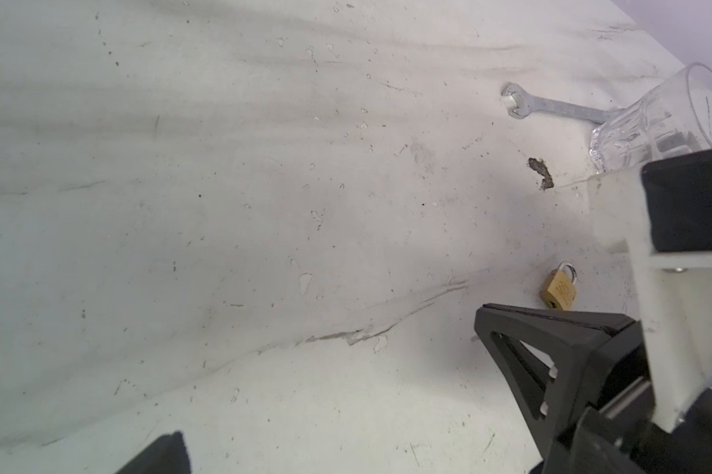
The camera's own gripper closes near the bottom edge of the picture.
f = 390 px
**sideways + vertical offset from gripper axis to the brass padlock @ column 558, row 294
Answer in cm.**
right by 13.4 cm, down by 8.0 cm

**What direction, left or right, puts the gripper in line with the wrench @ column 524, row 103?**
right

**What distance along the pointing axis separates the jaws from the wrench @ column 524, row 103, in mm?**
287 mm

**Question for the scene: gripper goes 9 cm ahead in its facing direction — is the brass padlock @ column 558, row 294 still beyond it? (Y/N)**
Y

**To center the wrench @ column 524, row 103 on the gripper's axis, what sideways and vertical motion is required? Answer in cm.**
right by 12.4 cm, up by 3.3 cm

